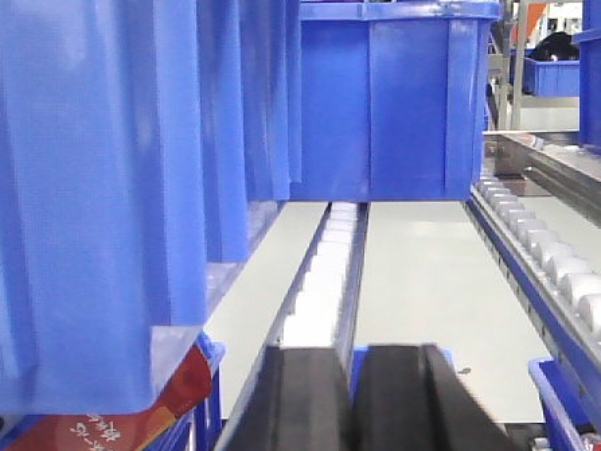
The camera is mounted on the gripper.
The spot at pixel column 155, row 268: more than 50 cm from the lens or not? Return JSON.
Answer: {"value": false}
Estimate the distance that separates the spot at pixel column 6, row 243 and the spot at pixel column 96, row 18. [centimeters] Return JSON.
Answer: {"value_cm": 6.4}
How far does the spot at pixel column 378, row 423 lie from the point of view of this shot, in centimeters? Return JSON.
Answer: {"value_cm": 9.0}
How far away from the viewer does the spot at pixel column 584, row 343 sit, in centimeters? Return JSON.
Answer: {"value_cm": 34.1}
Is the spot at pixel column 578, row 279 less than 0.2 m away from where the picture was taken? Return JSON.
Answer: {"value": false}
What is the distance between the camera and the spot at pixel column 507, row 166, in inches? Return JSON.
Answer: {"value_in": 35.0}
